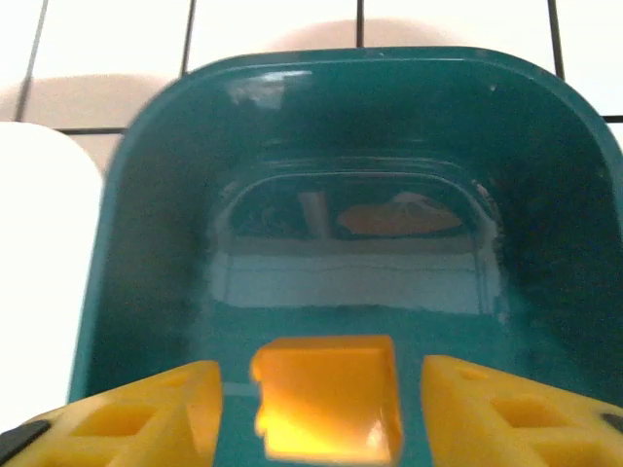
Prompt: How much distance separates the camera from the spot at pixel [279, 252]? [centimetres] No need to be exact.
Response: approx. 18 cm

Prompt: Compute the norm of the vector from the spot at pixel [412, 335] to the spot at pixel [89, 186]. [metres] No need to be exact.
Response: approx. 0.14 m

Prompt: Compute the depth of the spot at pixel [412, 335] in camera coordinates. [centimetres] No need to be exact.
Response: approx. 17 cm

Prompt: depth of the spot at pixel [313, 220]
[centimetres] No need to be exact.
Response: approx. 18 cm

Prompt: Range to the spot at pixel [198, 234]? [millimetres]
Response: approx. 174 mm

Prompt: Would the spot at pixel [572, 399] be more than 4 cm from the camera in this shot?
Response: yes

